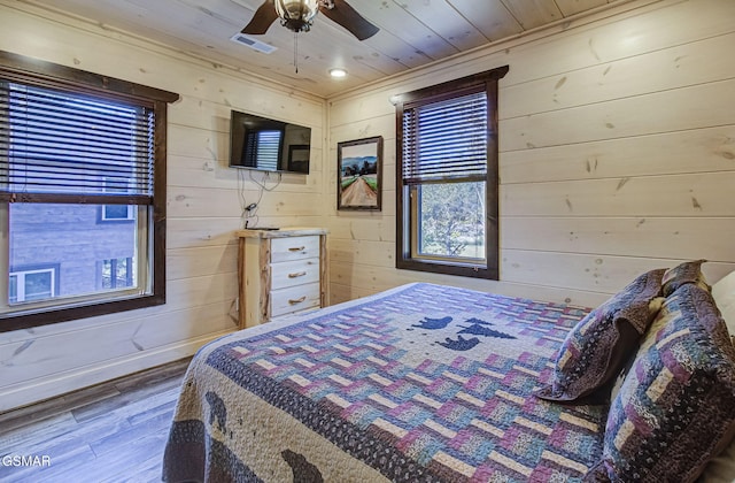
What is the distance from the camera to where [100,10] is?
2.33 m

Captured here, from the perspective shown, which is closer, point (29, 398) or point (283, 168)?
point (29, 398)

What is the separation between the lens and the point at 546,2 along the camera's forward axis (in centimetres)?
223

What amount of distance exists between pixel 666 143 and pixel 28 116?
12.5 ft

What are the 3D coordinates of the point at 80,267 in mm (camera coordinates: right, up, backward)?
(-2017, -182, -2582)

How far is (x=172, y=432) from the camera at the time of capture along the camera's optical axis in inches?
57.9

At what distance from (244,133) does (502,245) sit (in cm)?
235

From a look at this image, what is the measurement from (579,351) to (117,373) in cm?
298

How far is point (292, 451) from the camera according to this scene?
40.4 inches

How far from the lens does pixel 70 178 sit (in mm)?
2402

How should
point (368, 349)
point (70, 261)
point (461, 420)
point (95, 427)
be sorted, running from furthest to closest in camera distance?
1. point (70, 261)
2. point (95, 427)
3. point (368, 349)
4. point (461, 420)

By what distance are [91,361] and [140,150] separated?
5.07ft

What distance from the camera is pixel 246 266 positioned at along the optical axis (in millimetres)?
3215

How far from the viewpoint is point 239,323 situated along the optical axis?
10.8ft

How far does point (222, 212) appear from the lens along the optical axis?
320cm

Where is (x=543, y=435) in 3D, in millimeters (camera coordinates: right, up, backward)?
(433, -475, -901)

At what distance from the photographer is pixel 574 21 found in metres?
2.39

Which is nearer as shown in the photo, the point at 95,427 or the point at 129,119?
the point at 95,427

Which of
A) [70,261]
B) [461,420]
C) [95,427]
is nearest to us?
[461,420]

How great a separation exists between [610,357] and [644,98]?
1917 millimetres

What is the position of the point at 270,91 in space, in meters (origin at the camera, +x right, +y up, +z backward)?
(-0.92, 1.43, -3.49)

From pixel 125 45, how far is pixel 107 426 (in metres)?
2.51

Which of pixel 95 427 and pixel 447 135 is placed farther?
pixel 447 135
